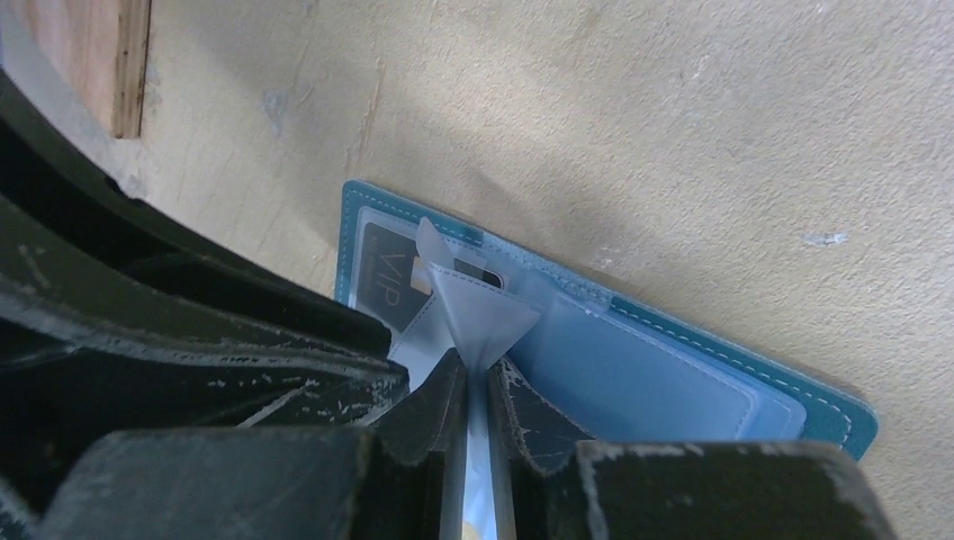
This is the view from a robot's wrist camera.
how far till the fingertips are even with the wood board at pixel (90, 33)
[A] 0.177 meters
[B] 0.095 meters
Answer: [A]
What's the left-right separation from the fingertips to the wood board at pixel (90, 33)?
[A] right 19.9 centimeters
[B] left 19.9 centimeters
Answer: [B]
